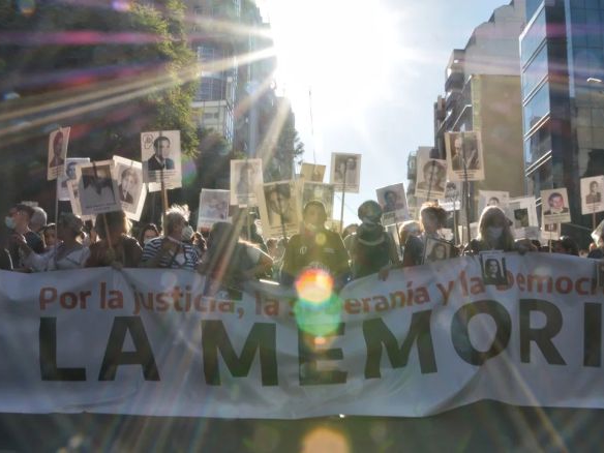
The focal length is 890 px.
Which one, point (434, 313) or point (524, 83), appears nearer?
point (434, 313)

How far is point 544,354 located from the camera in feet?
20.7

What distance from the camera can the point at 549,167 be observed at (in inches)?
1924

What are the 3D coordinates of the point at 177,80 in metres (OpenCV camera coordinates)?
(-3.49, -4.09, 25.04)

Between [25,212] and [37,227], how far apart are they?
1.04 m

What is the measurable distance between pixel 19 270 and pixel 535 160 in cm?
4835

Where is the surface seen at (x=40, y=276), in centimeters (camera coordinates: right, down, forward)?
(-195, 38, 670)

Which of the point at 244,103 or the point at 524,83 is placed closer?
the point at 524,83

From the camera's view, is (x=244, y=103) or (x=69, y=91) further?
(x=244, y=103)

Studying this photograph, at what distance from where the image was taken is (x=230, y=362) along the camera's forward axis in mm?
6494

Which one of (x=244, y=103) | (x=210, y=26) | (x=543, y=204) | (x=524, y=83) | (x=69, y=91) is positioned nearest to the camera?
(x=543, y=204)

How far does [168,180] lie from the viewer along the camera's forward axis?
9.96 m

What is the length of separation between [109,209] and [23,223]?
1.32 m

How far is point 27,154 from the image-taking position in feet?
67.6

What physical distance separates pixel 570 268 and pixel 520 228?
900cm

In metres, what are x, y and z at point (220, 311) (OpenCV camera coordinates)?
(-0.60, 0.63, 6.58)

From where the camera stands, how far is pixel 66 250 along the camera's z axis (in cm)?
727

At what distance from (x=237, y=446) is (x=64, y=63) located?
58.2ft

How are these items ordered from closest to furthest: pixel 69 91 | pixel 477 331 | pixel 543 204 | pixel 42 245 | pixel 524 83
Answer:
pixel 477 331 → pixel 42 245 → pixel 543 204 → pixel 69 91 → pixel 524 83

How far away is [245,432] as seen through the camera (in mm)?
6223

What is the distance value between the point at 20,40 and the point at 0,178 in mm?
3118

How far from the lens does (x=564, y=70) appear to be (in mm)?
47887

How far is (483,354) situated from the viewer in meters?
6.26
